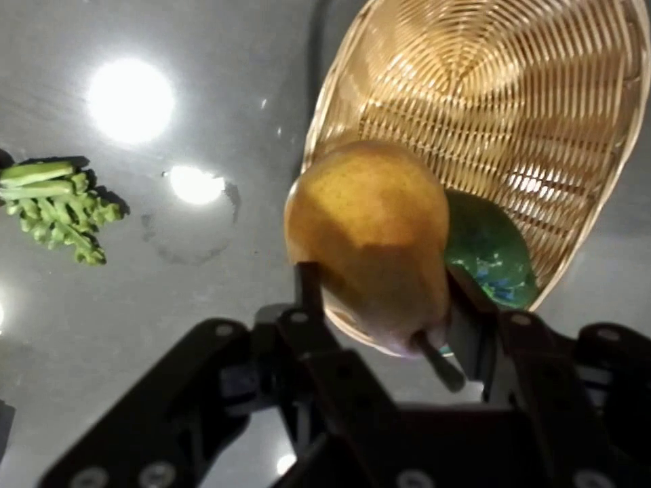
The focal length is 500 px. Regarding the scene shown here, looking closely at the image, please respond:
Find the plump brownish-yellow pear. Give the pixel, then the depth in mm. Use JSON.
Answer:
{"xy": [367, 204], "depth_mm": 157}

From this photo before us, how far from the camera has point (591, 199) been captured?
27.9cm

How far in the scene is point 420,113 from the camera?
0.30m

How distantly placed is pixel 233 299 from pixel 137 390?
24.2 cm

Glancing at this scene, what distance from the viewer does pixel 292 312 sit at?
12.7 centimetres

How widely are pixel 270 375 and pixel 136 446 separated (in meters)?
0.04

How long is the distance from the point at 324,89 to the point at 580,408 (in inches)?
7.20

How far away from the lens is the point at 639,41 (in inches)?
9.91

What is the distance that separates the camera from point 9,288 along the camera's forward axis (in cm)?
31.8

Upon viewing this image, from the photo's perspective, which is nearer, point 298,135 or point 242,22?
point 242,22

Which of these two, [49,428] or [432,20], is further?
[49,428]

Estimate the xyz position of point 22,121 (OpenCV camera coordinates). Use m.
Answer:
(-0.179, -0.072, 0.283)

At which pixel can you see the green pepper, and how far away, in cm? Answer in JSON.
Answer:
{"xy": [489, 245], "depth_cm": 23.7}

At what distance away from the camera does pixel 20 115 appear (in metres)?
0.28

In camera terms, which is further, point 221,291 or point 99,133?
point 221,291

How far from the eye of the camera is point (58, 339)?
33.4 centimetres

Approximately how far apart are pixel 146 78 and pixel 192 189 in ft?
0.23

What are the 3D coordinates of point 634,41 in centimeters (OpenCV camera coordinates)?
(15.0, -9.9, 25.4)

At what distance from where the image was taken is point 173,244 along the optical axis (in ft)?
1.04
